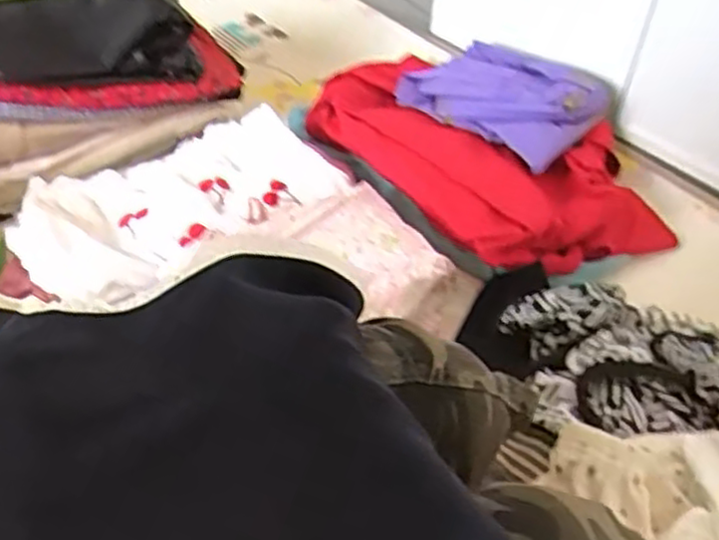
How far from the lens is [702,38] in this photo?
0.903 m

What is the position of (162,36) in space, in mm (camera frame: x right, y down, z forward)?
(-286, -339, 1070)

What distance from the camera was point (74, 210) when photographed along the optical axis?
0.946 m

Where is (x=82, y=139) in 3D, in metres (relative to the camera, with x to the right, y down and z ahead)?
(-0.395, -0.185, 1.047)

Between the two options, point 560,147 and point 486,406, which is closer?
point 486,406

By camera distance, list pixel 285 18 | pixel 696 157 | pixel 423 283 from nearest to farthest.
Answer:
1. pixel 423 283
2. pixel 696 157
3. pixel 285 18

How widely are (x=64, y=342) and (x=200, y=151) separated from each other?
2.263ft

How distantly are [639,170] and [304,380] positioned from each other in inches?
33.20

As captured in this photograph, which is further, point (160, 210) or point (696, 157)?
point (696, 157)

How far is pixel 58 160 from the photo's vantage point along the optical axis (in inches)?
41.31

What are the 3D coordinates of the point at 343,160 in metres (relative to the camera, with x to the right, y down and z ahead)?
(-0.025, -0.164, 1.105)

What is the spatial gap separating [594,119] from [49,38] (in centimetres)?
74.5

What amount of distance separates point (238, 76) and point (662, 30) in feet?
1.987

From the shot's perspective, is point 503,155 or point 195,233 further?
point 503,155

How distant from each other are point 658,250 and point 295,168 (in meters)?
0.512

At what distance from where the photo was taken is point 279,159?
1.029 meters

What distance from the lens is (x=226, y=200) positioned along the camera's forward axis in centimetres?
96.2

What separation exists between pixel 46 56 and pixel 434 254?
1.883 ft

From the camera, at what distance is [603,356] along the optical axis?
65.4cm

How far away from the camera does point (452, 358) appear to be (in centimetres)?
43.5

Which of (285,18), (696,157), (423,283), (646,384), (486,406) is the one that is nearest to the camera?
(486,406)

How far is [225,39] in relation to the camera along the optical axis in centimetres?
155.9

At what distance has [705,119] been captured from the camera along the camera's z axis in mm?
1070
